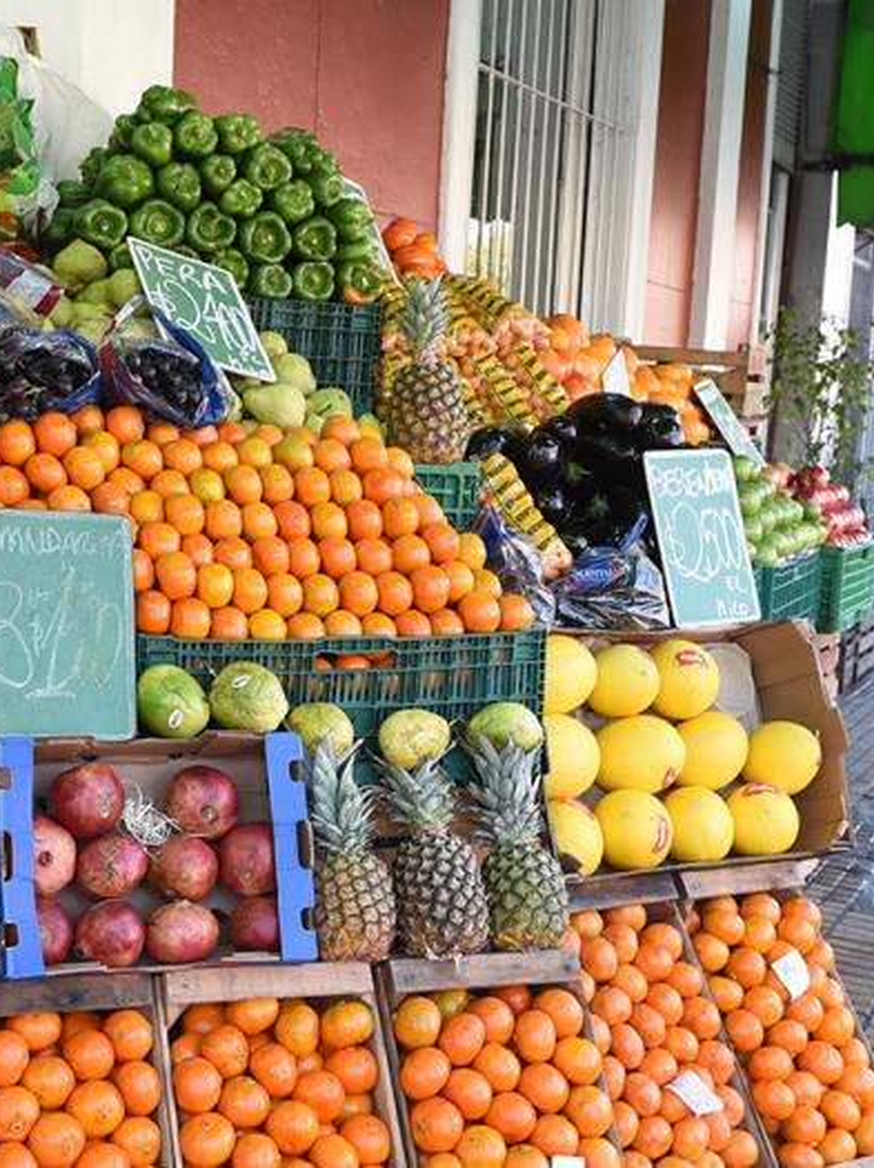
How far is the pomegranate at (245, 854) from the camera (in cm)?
320.1
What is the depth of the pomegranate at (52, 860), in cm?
307.3
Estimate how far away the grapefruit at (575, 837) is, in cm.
376.2
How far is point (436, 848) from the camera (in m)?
3.260
